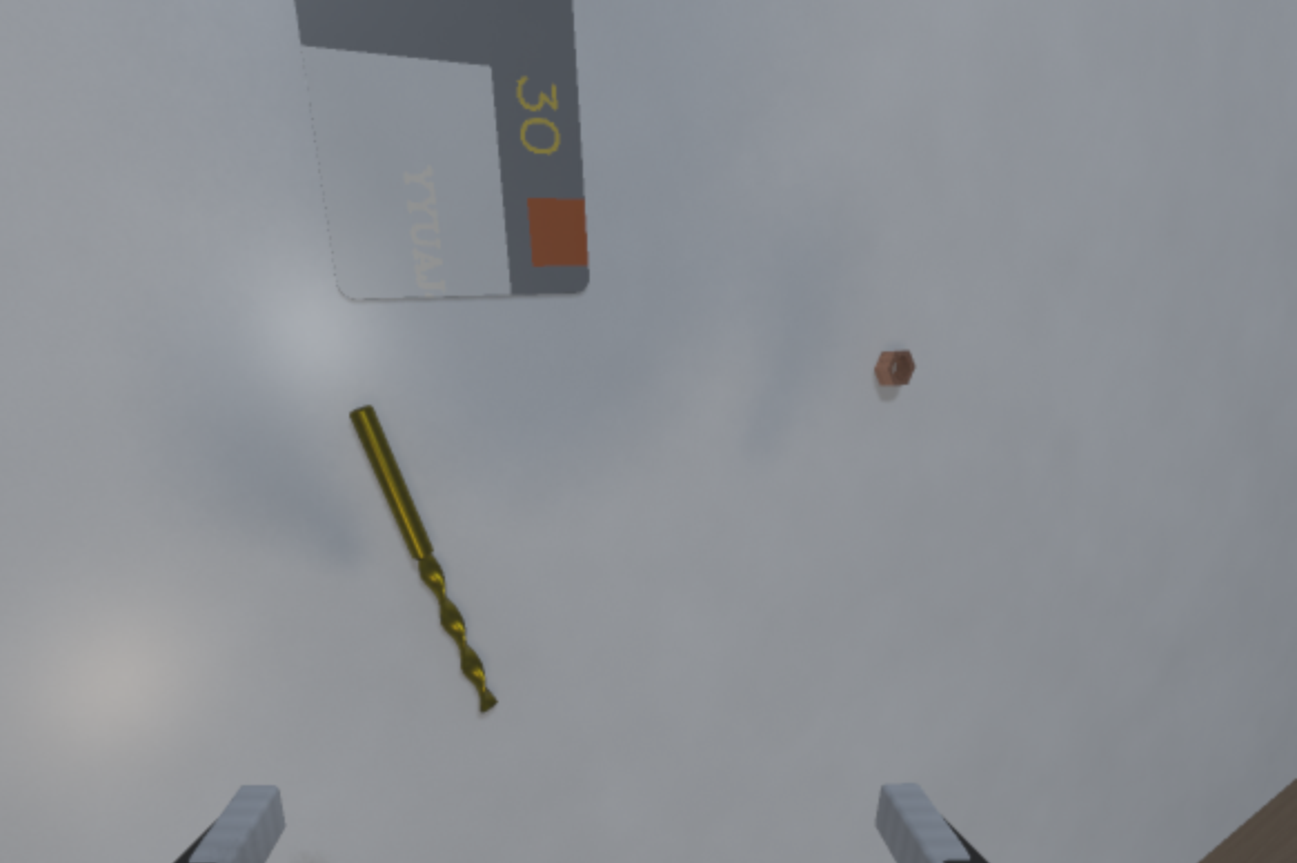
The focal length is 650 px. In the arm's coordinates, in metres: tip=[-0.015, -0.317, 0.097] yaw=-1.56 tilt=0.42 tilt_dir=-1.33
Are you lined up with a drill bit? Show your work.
Drill bit: at (417, 541)
Spot straight below the gripper: (464, 631)
Offset right in the picture ~ -0.011 m
Offset up in the picture ~ 0.024 m
Picture right, in the arm's axes = (cos(yaw), sin(yaw)) = (cos(-1.56), sin(-1.56)) = (0.011, -1.000)
Picture up, in the arm's axes = (-sin(yaw), cos(yaw)) = (1.000, 0.011)
Move = offset right * picture right + offset up * picture up = -0.011 * (0.011, -1.000) + 0.024 * (1.000, 0.011) = (0.024, 0.011) m
Target = tip + move = (-0.015, -0.317) + (0.024, 0.011) = (0.009, -0.306) m
Distance to move = sqrt(0.024**2 + 0.011**2) = 0.026 m
Lined up (within 0.02 m)? 0.026 >= 0.02, so no
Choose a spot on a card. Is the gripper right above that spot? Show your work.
Card: at (448, 136)
Spot straight below the gripper: (464, 631)
Offset right in the picture ~ 0.000 m
Offset up in the picture ~ 0.105 m
Picture right, in the arm's axes = (cos(yaw), sin(yaw)) = (cos(-1.56), sin(-1.56)) = (0.011, -1.000)
Picture up, in the arm's axes = (-sin(yaw), cos(yaw)) = (1.000, 0.011)
Move = offset right * picture right + offset up * picture up = 0.000 * (0.011, -1.000) + 0.105 * (1.000, 0.011) = (0.105, 0.001) m
Target = tip + move = (-0.015, -0.317) + (0.105, 0.001) = (0.090, -0.316) m
Distance to move = sqrt(0.105**2 + 0.001**2) = 0.105 m
Lined up (within 0.02 m)? 0.105 >= 0.02, so no
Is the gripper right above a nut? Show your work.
Nut: at (895, 368)
Spot straight below the gripper: (464, 631)
Offset right in the picture ~ 0.130 m
Offset up in the picture ~ 0.061 m
Picture right, in the arm's axes = (cos(yaw), sin(yaw)) = (cos(-1.56), sin(-1.56)) = (0.011, -1.000)
Picture up, in the arm's axes = (-sin(yaw), cos(yaw)) = (1.000, 0.011)
Move = offset right * picture right + offset up * picture up = 0.130 * (0.011, -1.000) + 0.061 * (1.000, 0.011) = (0.062, -0.129) m
Target = tip + move = (-0.015, -0.317) + (0.062, -0.129) = (0.047, -0.446) m
Distance to move = sqrt(0.062**2 + (-0.129)**2) = 0.143 m
Lined up (within 0.02 m)? 0.143 >= 0.02, so no
